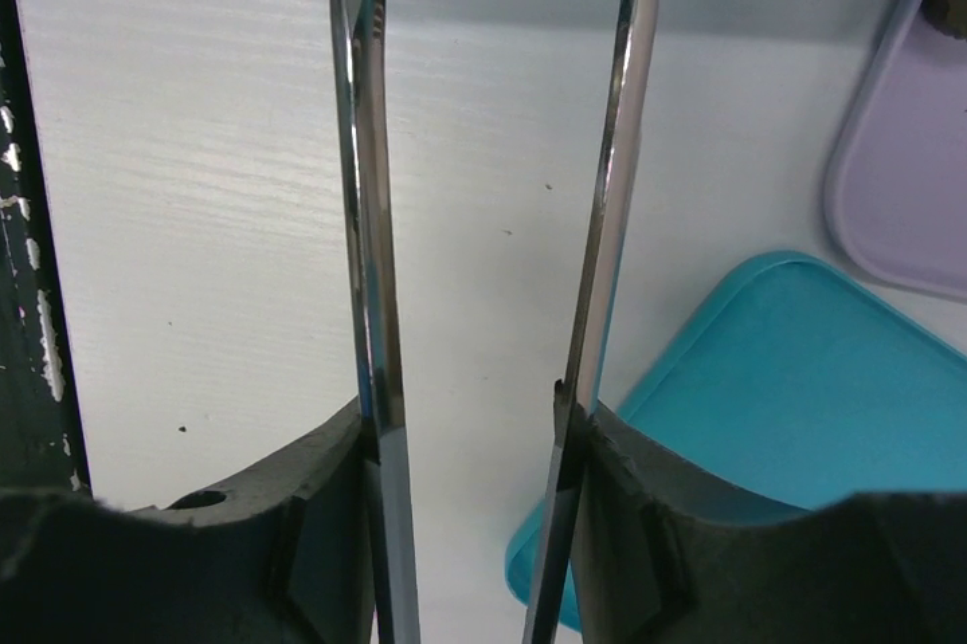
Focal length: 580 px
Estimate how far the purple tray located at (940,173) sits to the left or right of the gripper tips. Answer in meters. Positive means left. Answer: -0.153
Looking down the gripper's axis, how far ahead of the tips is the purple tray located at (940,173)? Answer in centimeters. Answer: 7.7
